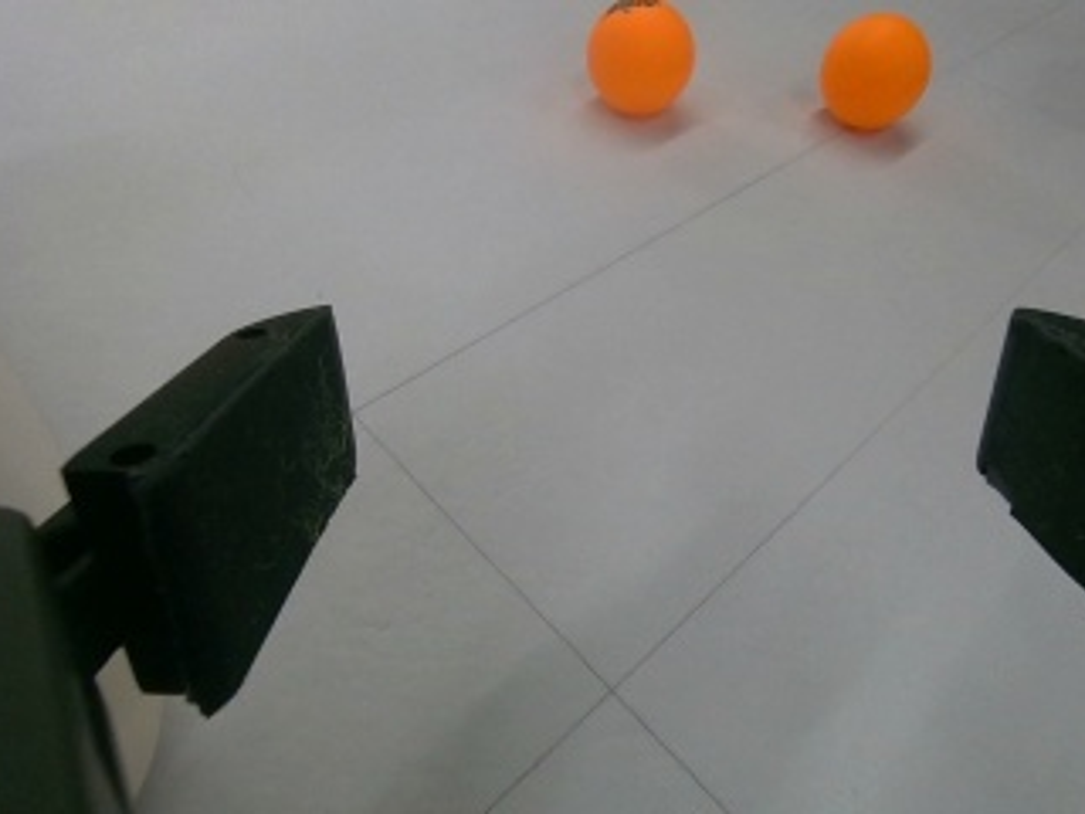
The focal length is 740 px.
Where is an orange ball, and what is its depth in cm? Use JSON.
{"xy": [876, 59], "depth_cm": 26.2}
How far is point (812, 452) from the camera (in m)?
0.183
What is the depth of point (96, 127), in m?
0.254
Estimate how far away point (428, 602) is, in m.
0.150
